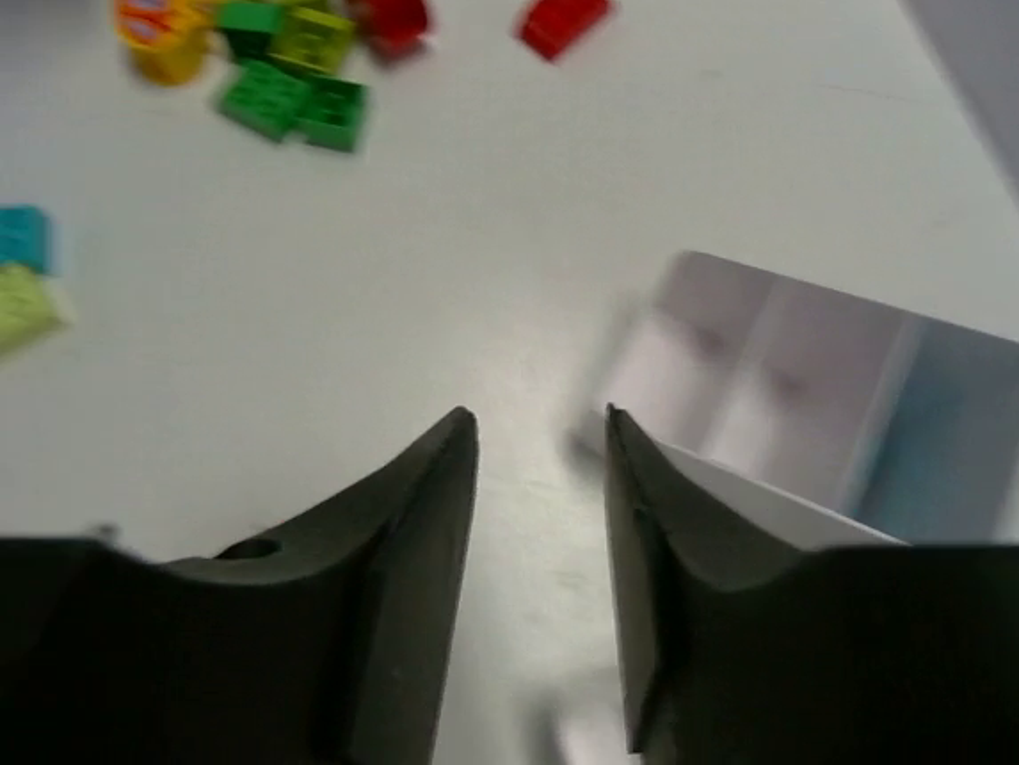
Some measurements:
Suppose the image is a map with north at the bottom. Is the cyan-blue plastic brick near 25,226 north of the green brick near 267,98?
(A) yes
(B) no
A
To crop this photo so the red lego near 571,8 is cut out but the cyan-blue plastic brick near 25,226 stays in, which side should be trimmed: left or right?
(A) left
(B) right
B
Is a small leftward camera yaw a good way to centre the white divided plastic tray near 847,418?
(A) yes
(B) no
B
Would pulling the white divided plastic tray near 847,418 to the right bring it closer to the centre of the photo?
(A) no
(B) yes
A
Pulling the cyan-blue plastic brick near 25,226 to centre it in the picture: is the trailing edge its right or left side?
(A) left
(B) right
A
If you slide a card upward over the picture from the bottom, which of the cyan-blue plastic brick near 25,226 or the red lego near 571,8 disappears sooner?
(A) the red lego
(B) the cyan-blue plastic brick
B
